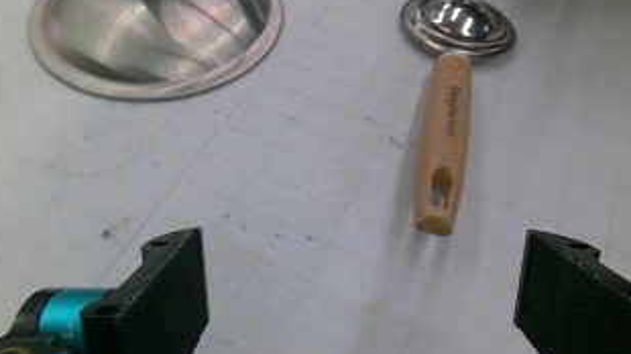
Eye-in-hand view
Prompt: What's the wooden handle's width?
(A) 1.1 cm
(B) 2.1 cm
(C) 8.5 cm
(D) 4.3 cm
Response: B

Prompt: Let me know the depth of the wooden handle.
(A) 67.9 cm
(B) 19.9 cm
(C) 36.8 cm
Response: B

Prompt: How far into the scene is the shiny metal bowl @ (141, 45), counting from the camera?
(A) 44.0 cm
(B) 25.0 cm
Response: B

